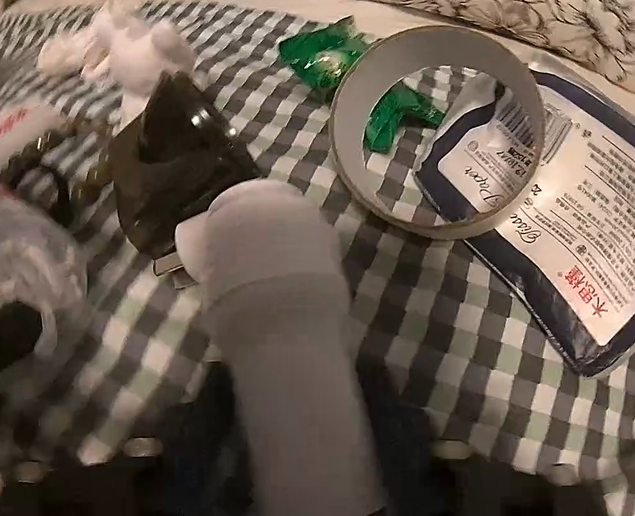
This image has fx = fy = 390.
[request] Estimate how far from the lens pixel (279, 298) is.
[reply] Approx. 9.9cm.
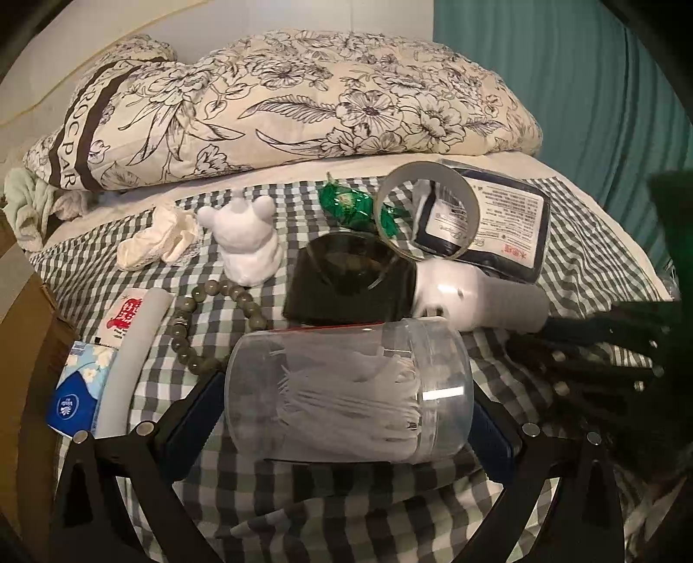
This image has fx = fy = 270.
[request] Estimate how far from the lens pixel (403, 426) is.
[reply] Approx. 8.0cm.
